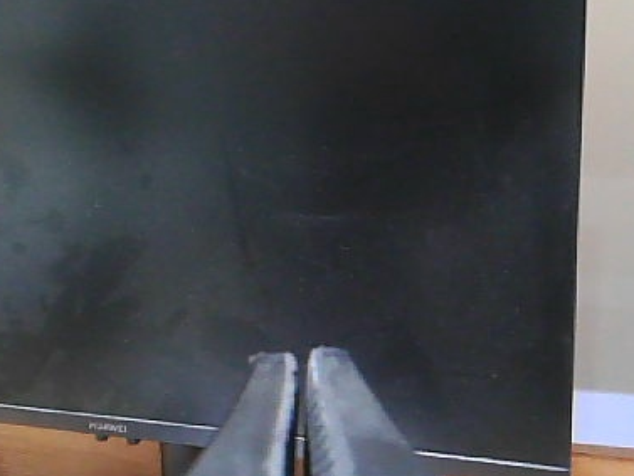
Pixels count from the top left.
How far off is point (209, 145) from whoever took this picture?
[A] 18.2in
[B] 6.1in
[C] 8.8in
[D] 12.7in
A
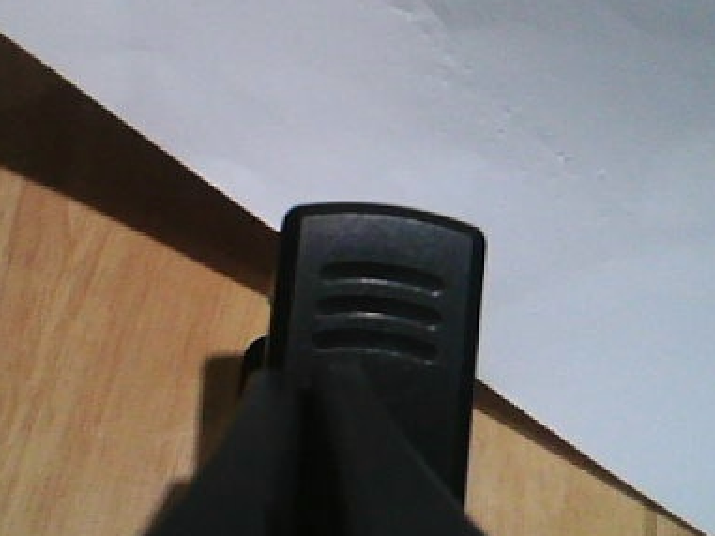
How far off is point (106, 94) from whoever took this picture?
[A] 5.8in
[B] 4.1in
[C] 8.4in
C
